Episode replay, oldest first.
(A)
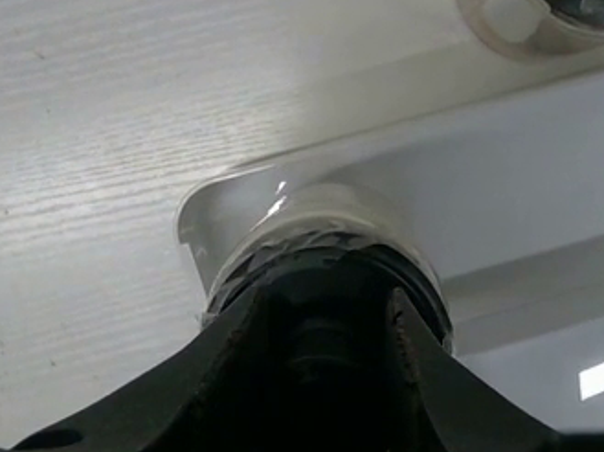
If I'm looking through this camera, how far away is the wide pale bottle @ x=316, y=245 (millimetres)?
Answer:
169
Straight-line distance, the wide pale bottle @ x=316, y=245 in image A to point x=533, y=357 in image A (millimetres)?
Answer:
168
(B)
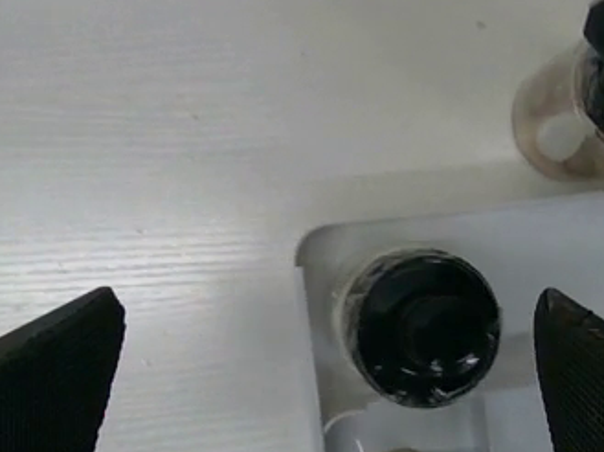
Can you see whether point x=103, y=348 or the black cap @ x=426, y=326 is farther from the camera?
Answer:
black cap @ x=426, y=326
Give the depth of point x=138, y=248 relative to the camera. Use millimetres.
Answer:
369
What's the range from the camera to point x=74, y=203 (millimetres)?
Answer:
369
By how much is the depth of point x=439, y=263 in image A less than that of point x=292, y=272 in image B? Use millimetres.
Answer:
75
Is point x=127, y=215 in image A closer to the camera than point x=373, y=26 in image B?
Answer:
Yes.
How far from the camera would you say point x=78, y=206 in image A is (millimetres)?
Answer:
300
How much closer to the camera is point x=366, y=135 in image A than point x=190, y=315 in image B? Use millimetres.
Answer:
80
